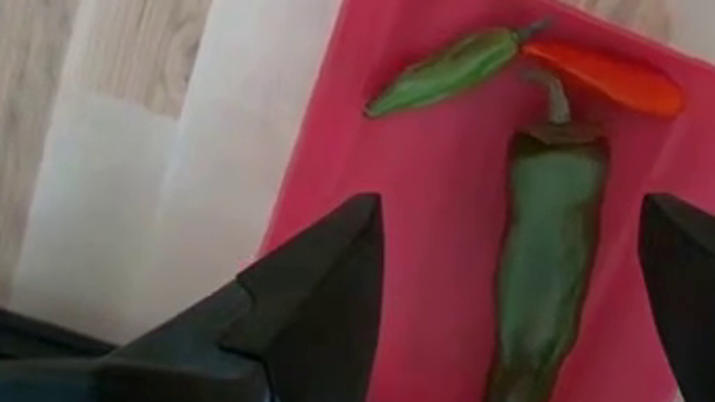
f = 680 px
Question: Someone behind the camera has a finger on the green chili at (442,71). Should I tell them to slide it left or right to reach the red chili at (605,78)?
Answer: right

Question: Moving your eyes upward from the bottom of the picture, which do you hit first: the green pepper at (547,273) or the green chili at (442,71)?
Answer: the green pepper

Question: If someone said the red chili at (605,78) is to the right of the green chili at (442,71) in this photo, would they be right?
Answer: yes

